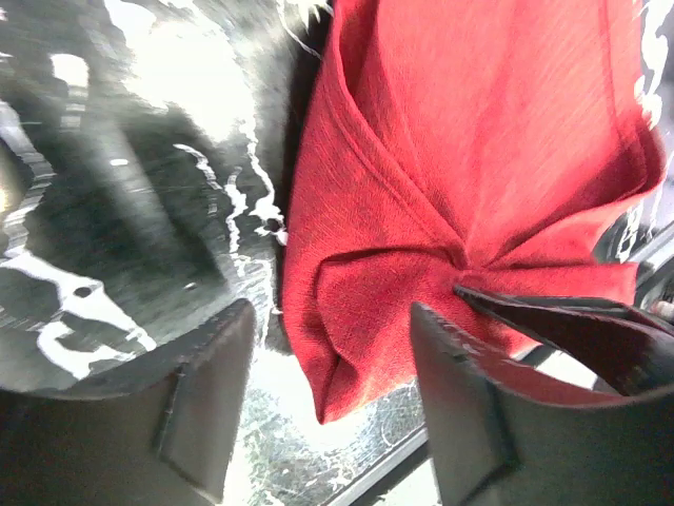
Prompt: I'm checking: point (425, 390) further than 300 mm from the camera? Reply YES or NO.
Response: NO.

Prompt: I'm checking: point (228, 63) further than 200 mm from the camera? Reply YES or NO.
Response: NO.

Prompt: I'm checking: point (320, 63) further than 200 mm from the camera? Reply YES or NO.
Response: NO.

